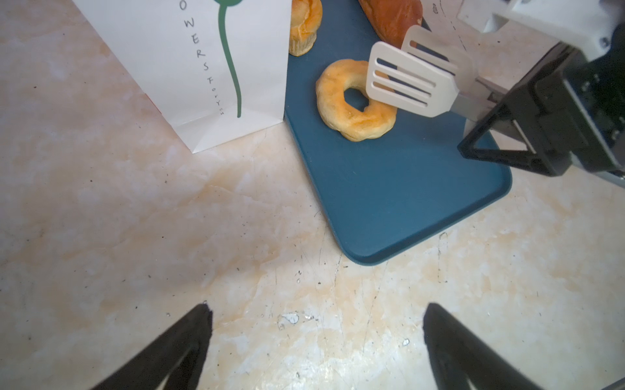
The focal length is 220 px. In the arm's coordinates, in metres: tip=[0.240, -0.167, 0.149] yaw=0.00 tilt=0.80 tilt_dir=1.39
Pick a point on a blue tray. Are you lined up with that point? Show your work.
Blue tray: pixel (398, 186)
Where the gripper would land if it went straight down: (290, 291)
Gap right in the image ~ 0.130 m
Gap up in the image ~ 0.112 m
Image right, in the arm's axes = (cos(yaw), sin(yaw)) = (cos(0.00), sin(0.00)) = (1.000, 0.000)
Image up, in the arm's axes = (-sin(yaw), cos(yaw)) = (0.000, 1.000)
Move = gap right * image right + gap up * image up = 0.130 * (1.000, 0.000) + 0.112 * (0.000, 1.000) = (0.130, 0.112) m
Goal = tip + move = (0.240, -0.167) + (0.130, 0.112) = (0.370, -0.055) m
Length of the move = sqrt(0.130**2 + 0.112**2) = 0.172 m
Lined up (within 0.02 m)? 0.172 >= 0.02, so no
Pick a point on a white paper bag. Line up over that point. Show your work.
White paper bag: pixel (163, 37)
Where the gripper would land if it went straight down: (290, 291)
Gap right in the image ~ -0.087 m
Gap up in the image ~ 0.140 m
Image right, in the arm's axes = (cos(yaw), sin(yaw)) = (cos(0.00), sin(0.00)) = (1.000, 0.000)
Image up, in the arm's axes = (-sin(yaw), cos(yaw)) = (0.000, 1.000)
Move = gap right * image right + gap up * image up = -0.087 * (1.000, 0.000) + 0.140 * (0.000, 1.000) = (-0.087, 0.140) m
Goal = tip + move = (0.240, -0.167) + (-0.087, 0.140) = (0.153, -0.027) m
Length of the move = sqrt((-0.087)**2 + 0.140**2) = 0.165 m
Lined up already (within 0.02 m)? 0.165 >= 0.02, so no
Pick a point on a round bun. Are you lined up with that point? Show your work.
Round bun: pixel (359, 125)
Where the gripper would land if it went straight down: (290, 291)
Gap right in the image ~ 0.072 m
Gap up in the image ~ 0.167 m
Image right, in the arm's axes = (cos(yaw), sin(yaw)) = (cos(0.00), sin(0.00)) = (1.000, 0.000)
Image up, in the arm's axes = (-sin(yaw), cos(yaw)) = (0.000, 1.000)
Move = gap right * image right + gap up * image up = 0.072 * (1.000, 0.000) + 0.167 * (0.000, 1.000) = (0.072, 0.167) m
Goal = tip + move = (0.240, -0.167) + (0.072, 0.167) = (0.312, 0.000) m
Length of the move = sqrt(0.072**2 + 0.167**2) = 0.182 m
Lined up (within 0.02 m)? 0.182 >= 0.02, so no
